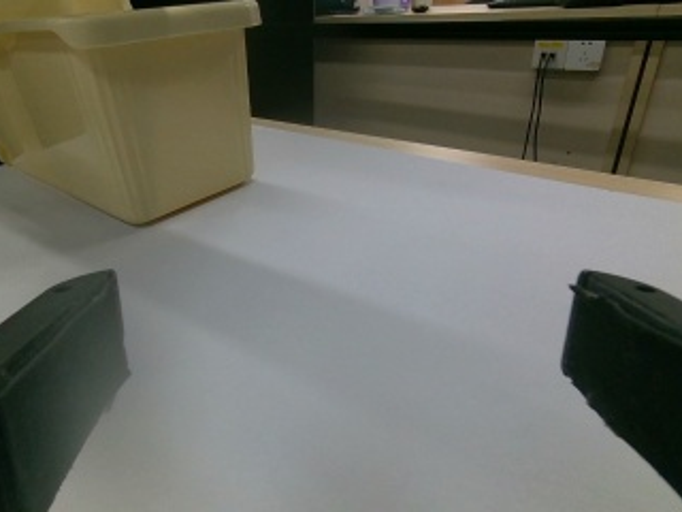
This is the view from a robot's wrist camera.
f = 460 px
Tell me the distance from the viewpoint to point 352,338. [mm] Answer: About 241 mm.
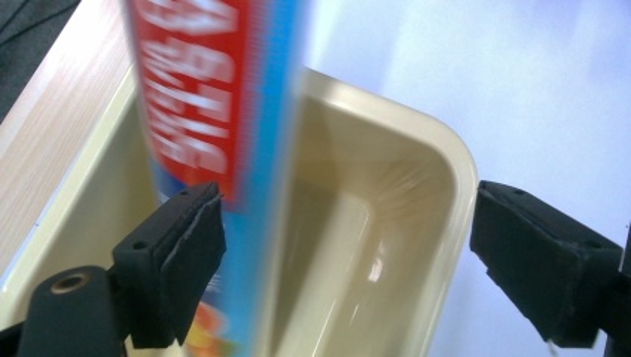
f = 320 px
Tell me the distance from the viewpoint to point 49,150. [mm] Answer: About 303 mm.
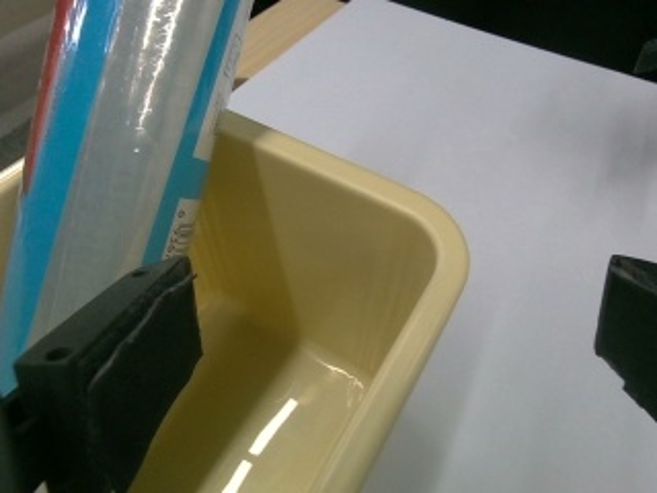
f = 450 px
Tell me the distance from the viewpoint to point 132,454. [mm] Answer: About 69 mm.
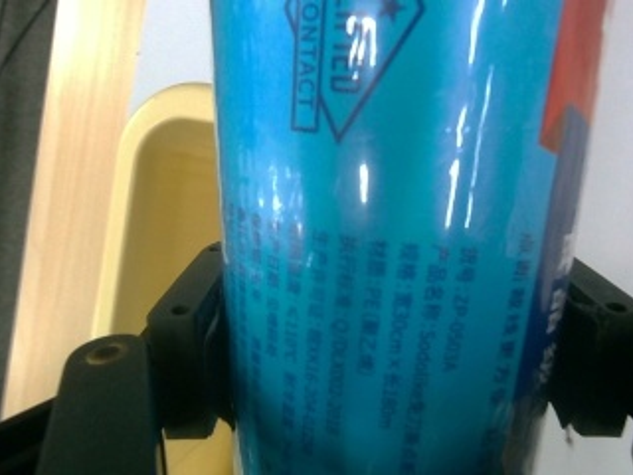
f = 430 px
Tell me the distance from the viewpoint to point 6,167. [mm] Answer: About 1120 mm.
